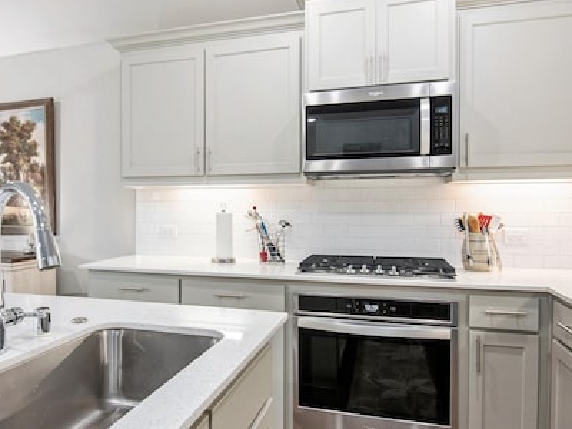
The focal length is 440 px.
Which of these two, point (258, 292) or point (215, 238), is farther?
point (215, 238)

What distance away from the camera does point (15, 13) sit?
295cm

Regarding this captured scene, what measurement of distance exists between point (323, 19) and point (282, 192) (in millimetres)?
1070

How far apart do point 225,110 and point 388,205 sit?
1.15 meters

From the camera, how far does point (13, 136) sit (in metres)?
3.33

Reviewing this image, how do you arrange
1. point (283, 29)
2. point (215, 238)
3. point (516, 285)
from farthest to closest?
1. point (215, 238)
2. point (283, 29)
3. point (516, 285)

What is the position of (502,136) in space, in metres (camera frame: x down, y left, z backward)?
(-0.40, -1.08, -2.36)

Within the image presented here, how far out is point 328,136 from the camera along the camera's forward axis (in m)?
2.41

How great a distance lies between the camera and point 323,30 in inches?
94.4

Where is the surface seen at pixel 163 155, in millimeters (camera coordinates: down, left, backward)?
(-383, 791, -2740)

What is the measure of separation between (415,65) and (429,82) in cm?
12

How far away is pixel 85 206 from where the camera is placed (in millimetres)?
3243

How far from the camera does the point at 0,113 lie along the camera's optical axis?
11.0 ft

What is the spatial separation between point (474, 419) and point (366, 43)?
192cm

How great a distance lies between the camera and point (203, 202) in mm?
3025

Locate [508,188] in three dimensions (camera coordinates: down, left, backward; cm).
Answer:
(-16, -124, -266)

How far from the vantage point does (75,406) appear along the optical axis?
1159 mm

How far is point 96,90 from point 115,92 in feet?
0.52

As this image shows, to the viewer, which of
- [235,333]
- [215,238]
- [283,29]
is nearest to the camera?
[235,333]

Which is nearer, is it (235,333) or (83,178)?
(235,333)

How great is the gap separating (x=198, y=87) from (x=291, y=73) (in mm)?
587

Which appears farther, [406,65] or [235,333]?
[406,65]

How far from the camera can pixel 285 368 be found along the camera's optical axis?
2.37m
